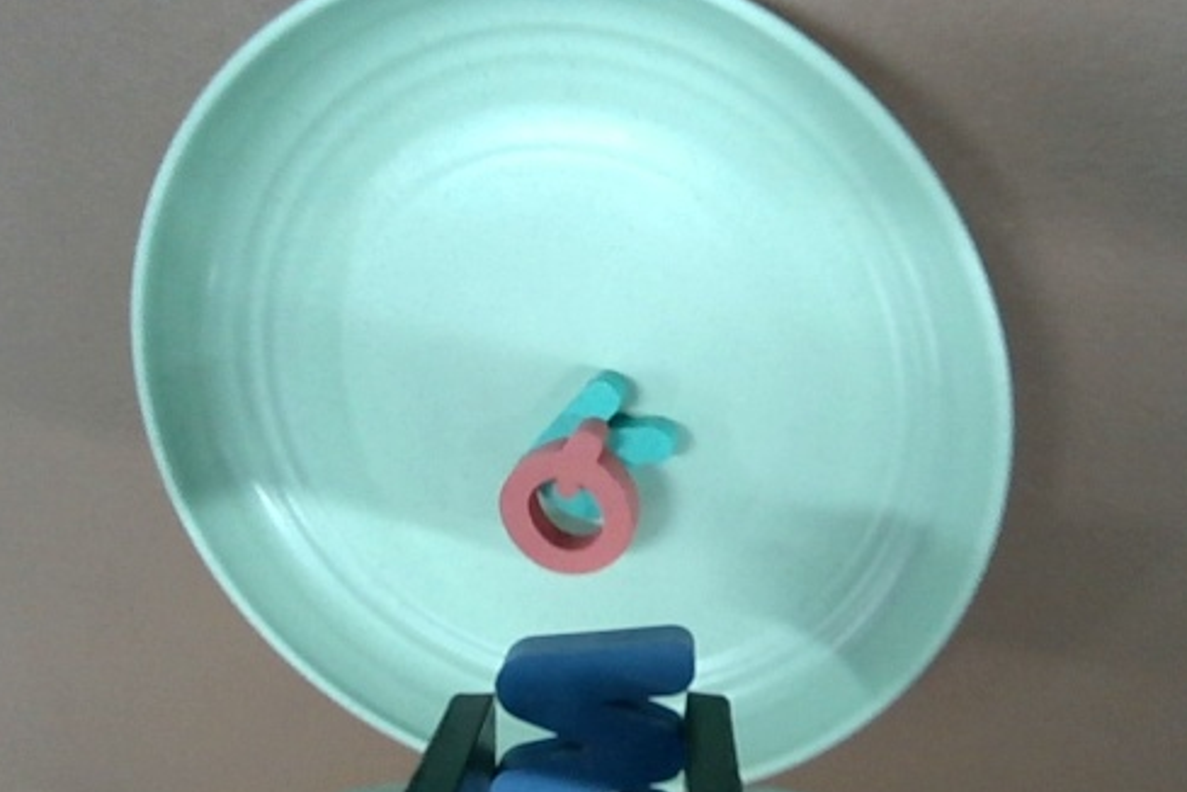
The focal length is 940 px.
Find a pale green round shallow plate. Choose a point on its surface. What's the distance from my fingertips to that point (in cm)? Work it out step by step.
Where the fingertips would meet: at (587, 777), depth ≈ 16.4 cm
Pale green round shallow plate: at (506, 168), depth ≈ 20.8 cm
Ahead = object depth - fingertip depth = 20.8 - 16.4 = 4.4 cm
Right of the fingertips ≈ -2.1 cm
Down from the fingertips ≈ -11.8 cm
Total distance = √(ahead² + right² + down²) = √(4.4² + (-2.1)² + (-11.8)²) = 12.8 cm
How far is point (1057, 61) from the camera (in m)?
0.18
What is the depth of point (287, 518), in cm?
24.9
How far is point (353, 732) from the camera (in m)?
0.29
